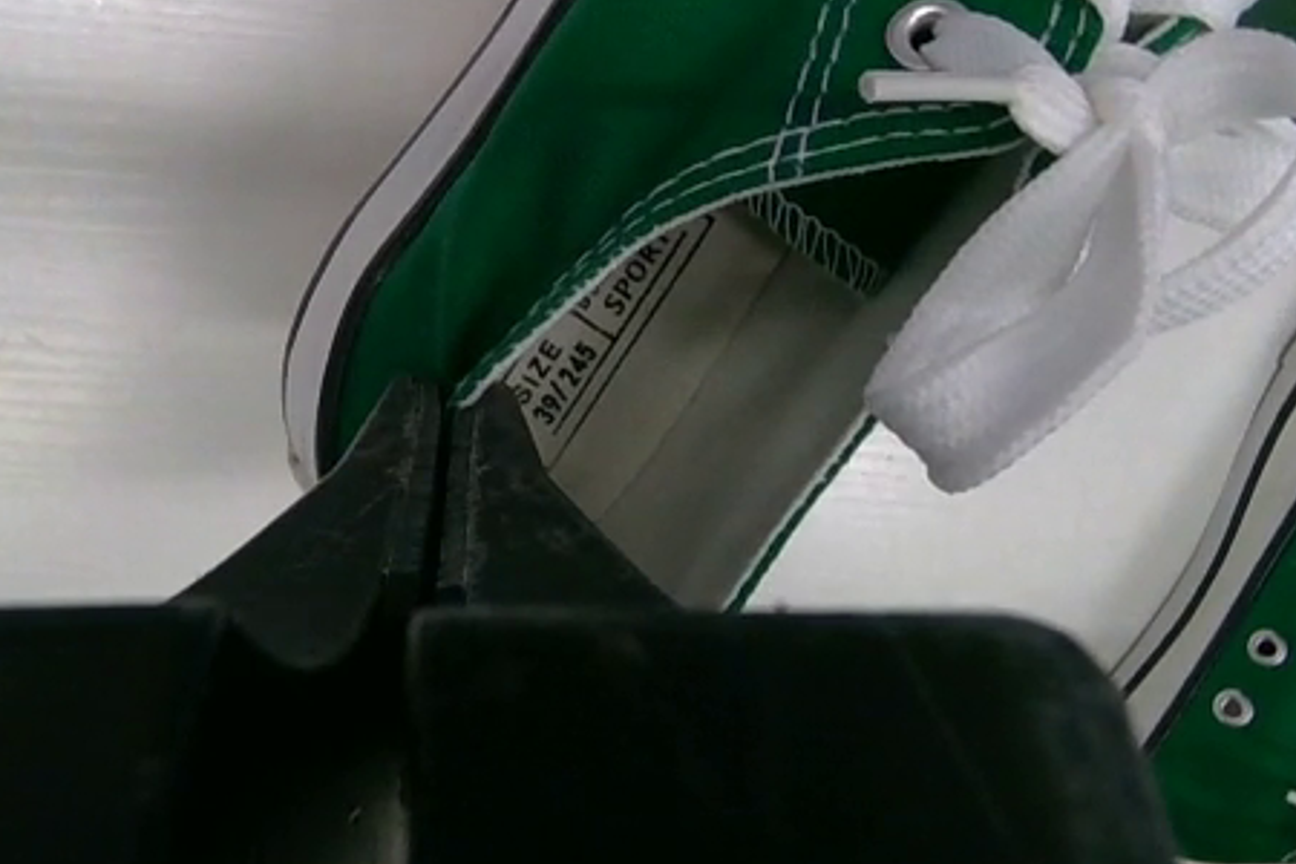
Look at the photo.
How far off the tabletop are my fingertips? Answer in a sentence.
The drop is 113 mm.
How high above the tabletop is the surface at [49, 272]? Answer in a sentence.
Its height is 0 mm.
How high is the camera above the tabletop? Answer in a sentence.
It's 255 mm up.
